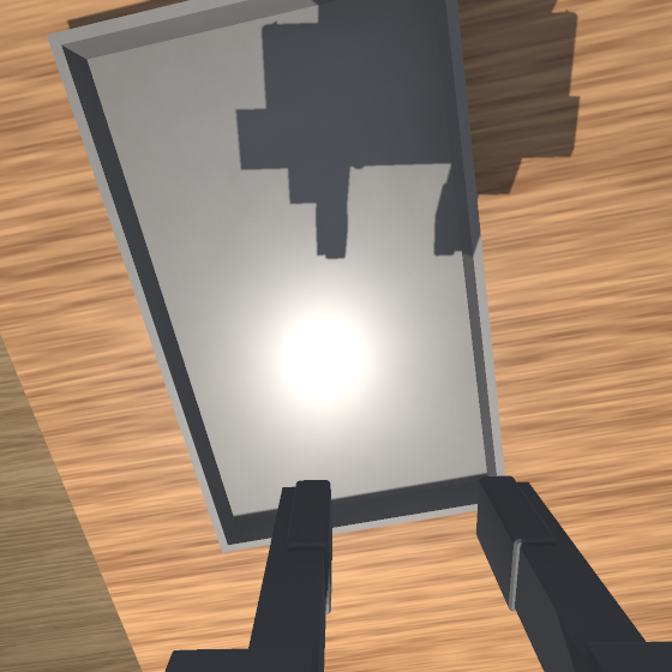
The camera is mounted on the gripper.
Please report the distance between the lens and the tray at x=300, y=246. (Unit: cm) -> 22.2
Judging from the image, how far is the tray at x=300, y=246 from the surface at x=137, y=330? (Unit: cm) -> 10.0
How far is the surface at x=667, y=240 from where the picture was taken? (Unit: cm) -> 22.4
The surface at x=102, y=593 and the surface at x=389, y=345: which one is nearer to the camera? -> surface at x=389, y=345
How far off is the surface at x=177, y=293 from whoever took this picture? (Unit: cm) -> 22.9
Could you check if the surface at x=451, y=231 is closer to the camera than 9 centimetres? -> No
